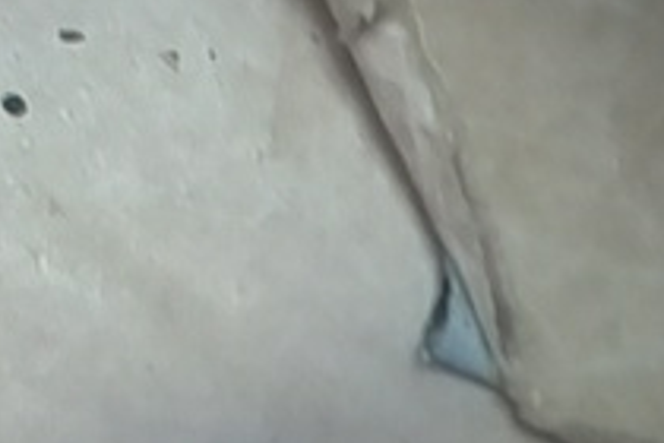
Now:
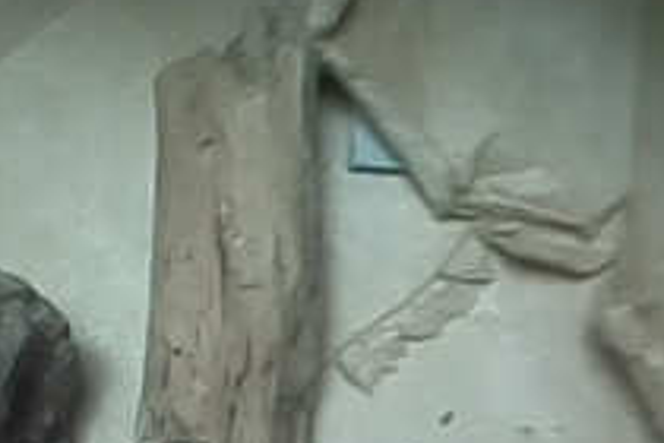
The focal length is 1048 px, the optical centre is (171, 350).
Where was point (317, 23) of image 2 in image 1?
out of view
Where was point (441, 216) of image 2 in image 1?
out of view
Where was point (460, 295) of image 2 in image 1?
out of view
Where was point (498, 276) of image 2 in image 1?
out of view
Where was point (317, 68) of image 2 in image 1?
out of view
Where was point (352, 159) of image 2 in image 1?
out of view
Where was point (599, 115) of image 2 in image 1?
out of view
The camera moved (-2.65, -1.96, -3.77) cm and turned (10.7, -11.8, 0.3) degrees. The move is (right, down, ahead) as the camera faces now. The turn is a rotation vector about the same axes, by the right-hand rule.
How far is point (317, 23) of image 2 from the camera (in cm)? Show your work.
Same point in image 1: out of view, so can't triangulate
Depth by eye ≈ 15.0 cm
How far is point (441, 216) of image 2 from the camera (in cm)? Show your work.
Same point in image 1: out of view, so can't triangulate
Depth by eye ≈ 14.3 cm
